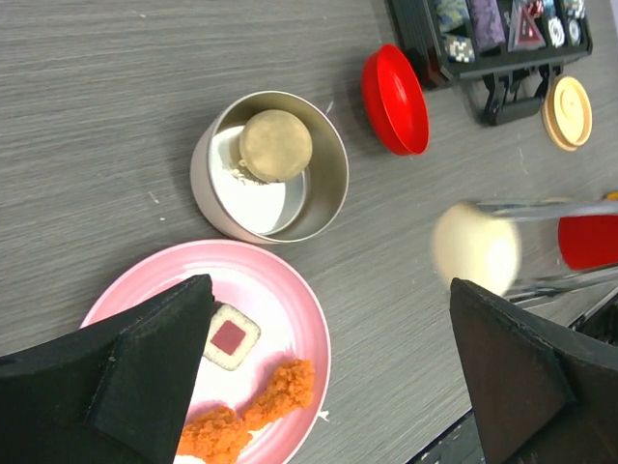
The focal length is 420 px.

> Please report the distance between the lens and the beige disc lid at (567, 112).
Approximately 604 mm.
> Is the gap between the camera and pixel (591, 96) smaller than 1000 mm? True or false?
True.
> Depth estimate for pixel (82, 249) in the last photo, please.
Approximately 307 mm.
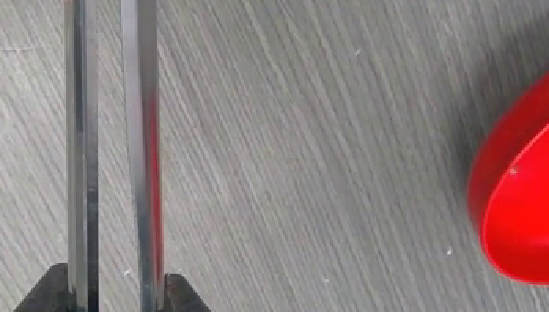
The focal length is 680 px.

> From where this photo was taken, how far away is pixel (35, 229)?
Approximately 270 mm.
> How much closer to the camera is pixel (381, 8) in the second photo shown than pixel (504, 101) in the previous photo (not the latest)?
254 mm.
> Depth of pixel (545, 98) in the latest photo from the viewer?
Approximately 242 mm.
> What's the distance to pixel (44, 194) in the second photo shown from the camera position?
Approximately 267 mm.
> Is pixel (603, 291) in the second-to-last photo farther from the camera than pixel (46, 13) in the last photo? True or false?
True.
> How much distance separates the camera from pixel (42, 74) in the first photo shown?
Approximately 303 mm.
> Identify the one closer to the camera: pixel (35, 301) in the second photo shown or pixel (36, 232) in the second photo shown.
Pixel (35, 301) in the second photo shown.
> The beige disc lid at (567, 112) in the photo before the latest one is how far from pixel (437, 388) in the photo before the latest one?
Approximately 457 mm.
